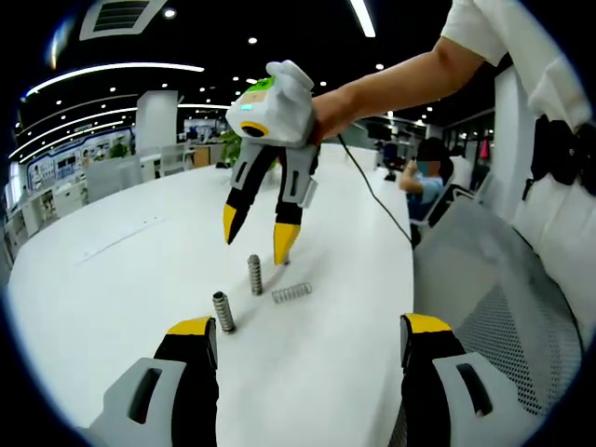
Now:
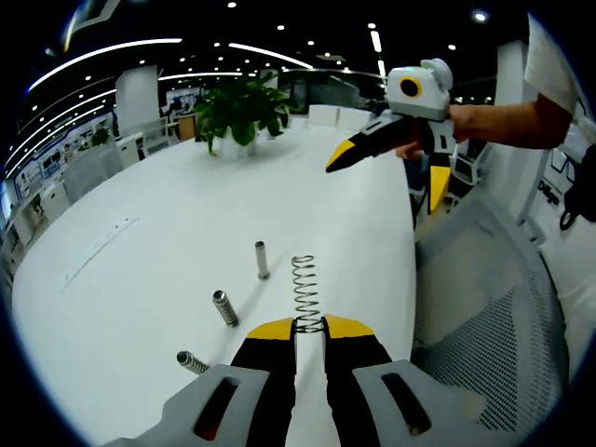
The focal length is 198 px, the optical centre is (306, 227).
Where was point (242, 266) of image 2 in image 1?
[267, 257]
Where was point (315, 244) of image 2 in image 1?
[328, 246]
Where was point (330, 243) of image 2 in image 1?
[340, 246]
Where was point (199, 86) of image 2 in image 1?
[215, 118]
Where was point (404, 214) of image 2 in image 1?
[404, 230]
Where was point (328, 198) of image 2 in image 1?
[338, 217]
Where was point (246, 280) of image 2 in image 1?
[270, 266]
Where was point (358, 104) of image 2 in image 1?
[366, 145]
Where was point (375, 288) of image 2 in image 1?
[379, 277]
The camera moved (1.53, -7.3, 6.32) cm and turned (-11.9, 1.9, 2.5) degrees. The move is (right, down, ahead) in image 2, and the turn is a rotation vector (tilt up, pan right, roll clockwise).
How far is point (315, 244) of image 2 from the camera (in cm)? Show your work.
In image 1: (328, 246)
Lens distortion: small
Corrected for the turn = (328, 246) rotated by (11.9, -1.9, -2.5) degrees = (321, 204)
Shift in y = 204 - 244 = -40 px
Pixels from centre = 204 - 227 = -23 px
Depth = (focal length × move down - pixels from centre × move ahead) / shift = (198 × (-7.3) - (-23) × 6.32) / (-40) = (-1445.4 - (-145.36)) / (-40) = -1300.04 / (-40) = 32.5 cm
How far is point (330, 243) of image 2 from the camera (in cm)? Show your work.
In image 1: (340, 246)
Lens distortion: small
Corrected for the turn = (340, 246) rotated by (11.9, -1.9, -2.5) degrees = (333, 203)
Shift in y = 203 - 243 = -40 px
Pixels from centre = 203 - 227 = -24 px
Depth = (focal length × move down - pixels from centre × move ahead) / shift = (198 × (-7.3) - (-24) × 6.32) / (-40) = (-1445.4 - (-151.68)) / (-40) = -1293.72 / (-40) = 32.3 cm
